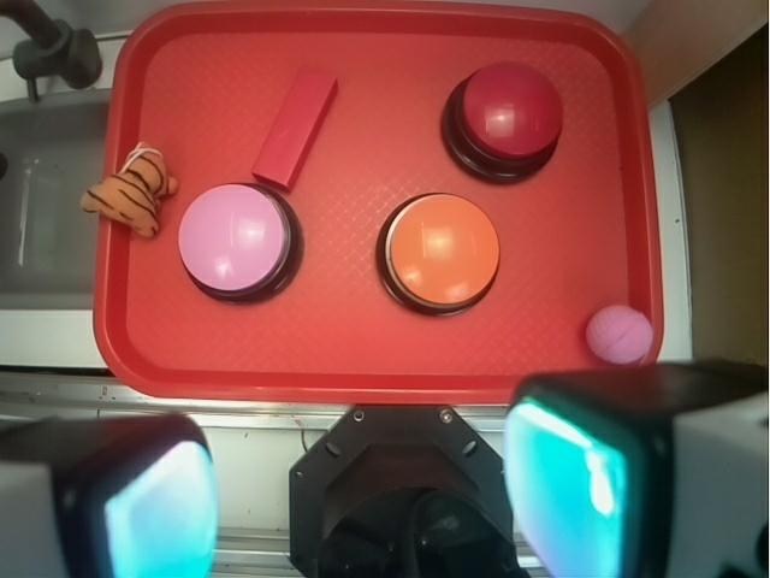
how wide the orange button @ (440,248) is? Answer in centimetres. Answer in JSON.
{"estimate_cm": 7.9}
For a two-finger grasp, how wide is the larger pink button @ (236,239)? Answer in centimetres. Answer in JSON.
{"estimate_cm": 7.0}
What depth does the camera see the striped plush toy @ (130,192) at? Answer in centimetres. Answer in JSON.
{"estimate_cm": 25.4}
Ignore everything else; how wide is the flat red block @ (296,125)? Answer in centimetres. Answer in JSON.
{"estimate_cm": 3.0}
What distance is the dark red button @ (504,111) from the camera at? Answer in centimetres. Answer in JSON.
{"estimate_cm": 25.7}
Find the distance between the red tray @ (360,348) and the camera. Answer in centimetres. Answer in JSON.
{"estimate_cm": 28.3}
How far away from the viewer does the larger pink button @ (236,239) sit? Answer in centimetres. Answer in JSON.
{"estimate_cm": 25.2}
